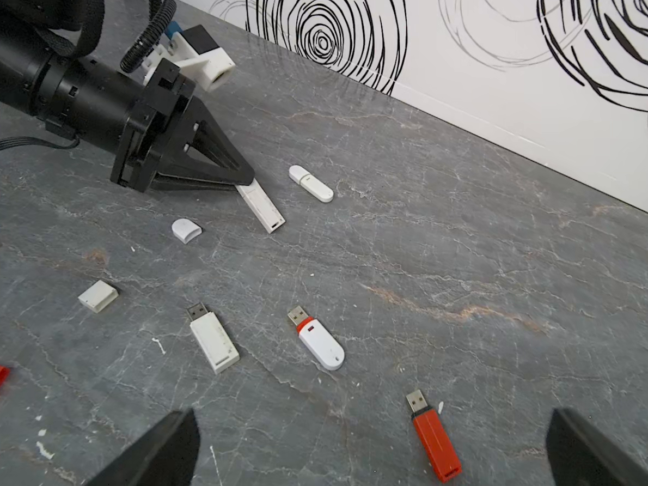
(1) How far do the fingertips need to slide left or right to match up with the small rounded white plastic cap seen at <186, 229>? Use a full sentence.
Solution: The off-center distance of the small rounded white plastic cap seen at <186, 229> from the gripper centerline is 16.8 centimetres left.
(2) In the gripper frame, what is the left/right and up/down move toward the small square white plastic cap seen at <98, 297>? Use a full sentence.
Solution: The in-plane displacement from the gripper axis to the small square white plastic cap seen at <98, 297> amounts to 20.2 centimetres left and 7.9 centimetres down.
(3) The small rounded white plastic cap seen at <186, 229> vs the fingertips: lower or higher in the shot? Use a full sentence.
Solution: In the shot, the small rounded white plastic cap seen at <186, 229> appears higher than the fingertips.
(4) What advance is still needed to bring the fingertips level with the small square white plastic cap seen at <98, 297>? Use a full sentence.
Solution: The fingertips would come level with the small square white plastic cap seen at <98, 297> after a forward move of 15.0 centimetres.
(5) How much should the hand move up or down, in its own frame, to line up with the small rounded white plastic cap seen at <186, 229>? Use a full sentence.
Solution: The up/down move of the end effector in its own frame that lines it up with the small rounded white plastic cap seen at <186, 229> is 6.5 centimetres down.
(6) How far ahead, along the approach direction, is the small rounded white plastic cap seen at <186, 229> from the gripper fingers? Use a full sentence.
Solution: The small rounded white plastic cap seen at <186, 229> lies ahead of the gripper tips, along the gripper axis, by 22.1 centimetres.
